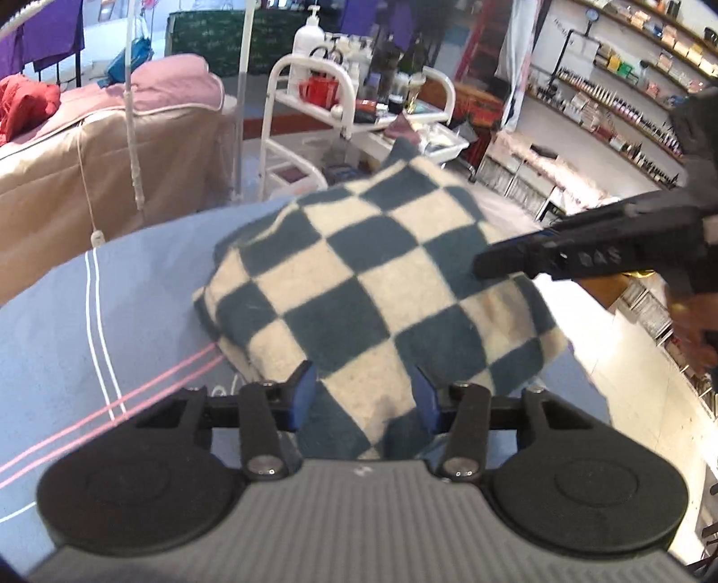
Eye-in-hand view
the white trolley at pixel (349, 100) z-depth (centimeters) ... 76.3
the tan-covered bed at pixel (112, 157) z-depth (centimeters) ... 75.0
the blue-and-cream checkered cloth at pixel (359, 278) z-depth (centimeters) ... 23.2
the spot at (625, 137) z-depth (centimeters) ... 178.0
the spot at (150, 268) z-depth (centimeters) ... 33.3
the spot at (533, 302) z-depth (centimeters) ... 25.2
